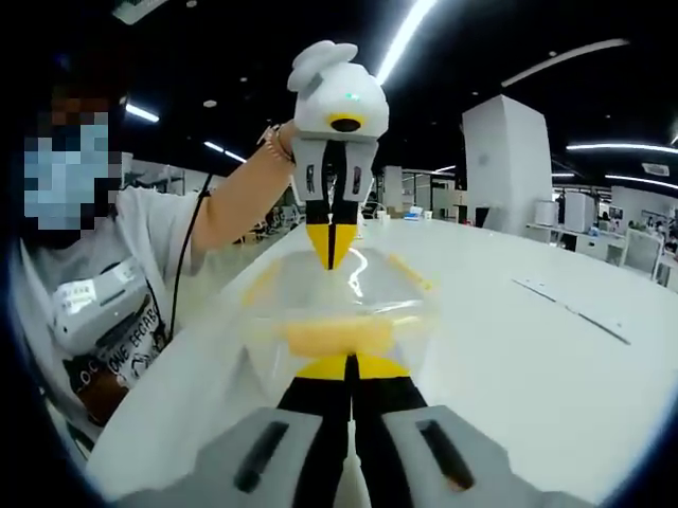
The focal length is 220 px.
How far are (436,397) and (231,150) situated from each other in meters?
5.920

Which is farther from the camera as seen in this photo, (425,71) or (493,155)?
(493,155)

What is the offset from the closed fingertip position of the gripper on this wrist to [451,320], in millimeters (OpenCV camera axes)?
(113, 24, 127)

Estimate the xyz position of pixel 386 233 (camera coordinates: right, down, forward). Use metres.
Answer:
(0.158, -0.113, 1.044)

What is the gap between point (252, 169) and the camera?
25.7cm

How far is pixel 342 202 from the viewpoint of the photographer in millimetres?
201

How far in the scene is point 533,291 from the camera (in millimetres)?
306

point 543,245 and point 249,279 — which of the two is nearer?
point 249,279

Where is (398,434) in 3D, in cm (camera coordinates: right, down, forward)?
(1.3, 4.9, 4.6)

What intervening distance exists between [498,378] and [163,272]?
1.545 feet

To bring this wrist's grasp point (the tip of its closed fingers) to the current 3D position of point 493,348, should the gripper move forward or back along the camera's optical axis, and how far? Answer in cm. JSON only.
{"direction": "forward", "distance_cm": 5.7}

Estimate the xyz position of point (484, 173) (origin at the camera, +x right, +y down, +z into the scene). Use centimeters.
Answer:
(196.0, -125.5, 274.3)

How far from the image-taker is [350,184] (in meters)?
0.199

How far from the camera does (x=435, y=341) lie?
214 mm

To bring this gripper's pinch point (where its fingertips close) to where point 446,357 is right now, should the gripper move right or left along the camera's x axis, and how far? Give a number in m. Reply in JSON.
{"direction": "right", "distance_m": 0.078}

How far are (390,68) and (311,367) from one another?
9.954ft

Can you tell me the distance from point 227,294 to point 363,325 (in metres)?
0.314

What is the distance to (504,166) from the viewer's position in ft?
7.508

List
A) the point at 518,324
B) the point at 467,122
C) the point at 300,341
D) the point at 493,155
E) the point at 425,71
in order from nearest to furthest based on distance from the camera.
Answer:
the point at 300,341, the point at 518,324, the point at 425,71, the point at 493,155, the point at 467,122

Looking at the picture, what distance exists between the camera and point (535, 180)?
2206 mm

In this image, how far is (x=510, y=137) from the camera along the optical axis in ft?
6.781

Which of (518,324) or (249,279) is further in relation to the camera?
(249,279)

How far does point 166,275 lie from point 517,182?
10.722ft

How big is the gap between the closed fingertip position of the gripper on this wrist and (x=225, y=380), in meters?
0.135

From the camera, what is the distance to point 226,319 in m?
0.259

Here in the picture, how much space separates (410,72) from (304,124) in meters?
3.249

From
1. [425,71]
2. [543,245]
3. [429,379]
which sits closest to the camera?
[429,379]
